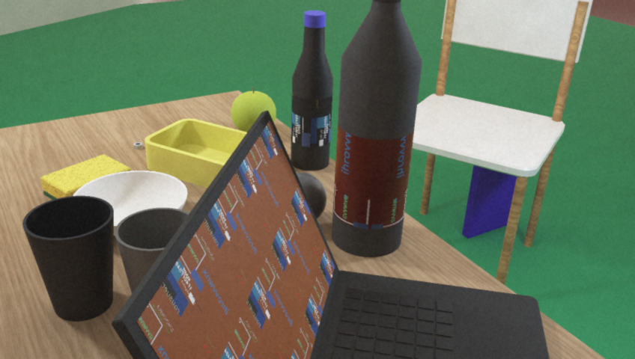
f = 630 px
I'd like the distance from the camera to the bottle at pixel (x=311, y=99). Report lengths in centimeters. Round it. 90 cm.
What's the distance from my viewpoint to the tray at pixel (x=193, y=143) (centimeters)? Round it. 102 cm.
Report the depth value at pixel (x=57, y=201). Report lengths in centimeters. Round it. 64 cm.
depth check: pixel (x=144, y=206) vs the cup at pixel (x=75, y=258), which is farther Pixel (x=144, y=206).
